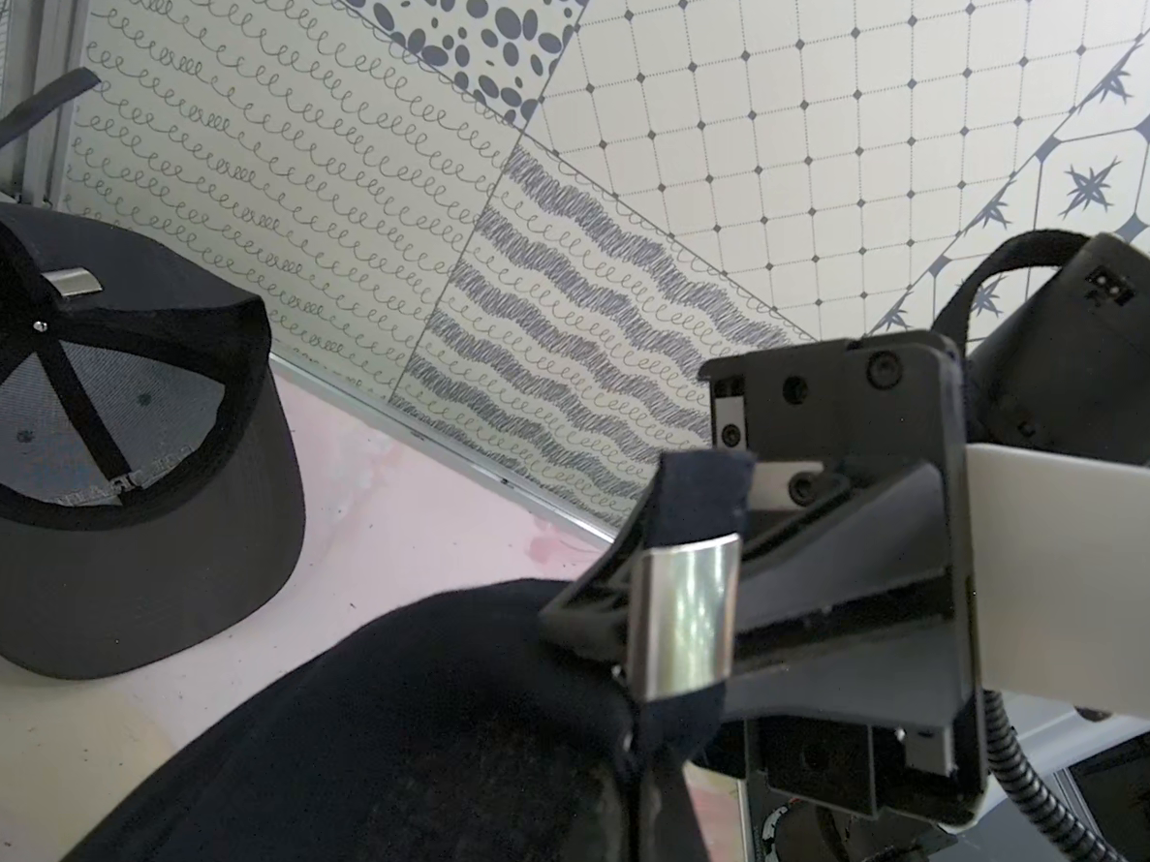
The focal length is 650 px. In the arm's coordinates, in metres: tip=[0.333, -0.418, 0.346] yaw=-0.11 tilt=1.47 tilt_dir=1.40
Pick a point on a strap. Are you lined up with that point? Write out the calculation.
Strap: pixel (699, 488)
Spot straight below the gripper: (634, 787)
Gap right in the image ≈ -0.012 m (measured in the arm's xy plane; from this camera angle, the point appears right of the landing spot)
Gap up in the image ≈ 0.018 m
Image right, in the arm's axes = (cos(yaw), sin(yaw)) = (cos(-0.11), sin(-0.11)) = (0.994, -0.110)
Image up, in the arm's axes = (-sin(yaw), cos(yaw)) = (0.110, 0.994)
Move = gap right · image right + gap up · image up = -0.012 · (0.994, -0.110) + 0.018 · (0.110, 0.994) = (-0.010, 0.019) m
Target = tip + move = (0.333, -0.418) + (-0.010, 0.019) = (0.323, -0.399) m
Distance to move = √((-0.010)² + 0.019²) = 0.021 m
Lined up (within 0.02 m)? 0.021 ≥ 0.02, so no
